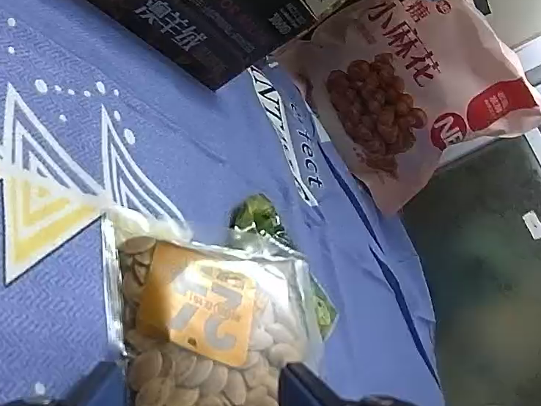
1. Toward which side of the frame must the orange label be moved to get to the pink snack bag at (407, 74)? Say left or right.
Right
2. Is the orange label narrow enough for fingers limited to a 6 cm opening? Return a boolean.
True
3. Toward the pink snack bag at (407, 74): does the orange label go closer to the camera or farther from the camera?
Farther
